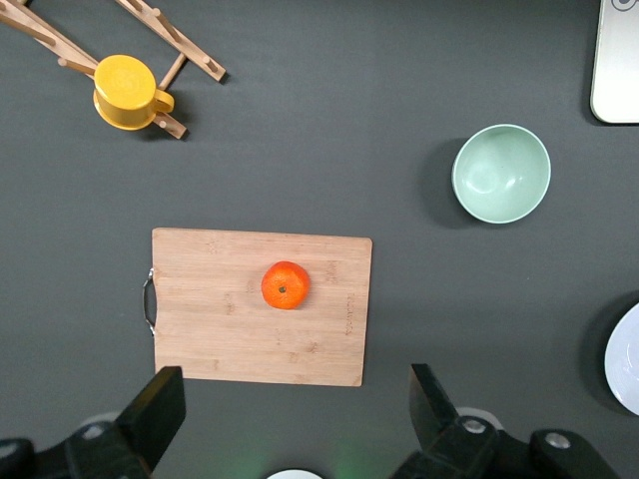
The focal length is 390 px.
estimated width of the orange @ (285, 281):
6.7 centimetres
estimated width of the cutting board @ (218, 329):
32.5 centimetres
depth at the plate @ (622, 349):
59.9 centimetres
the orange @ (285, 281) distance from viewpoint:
53.5 centimetres
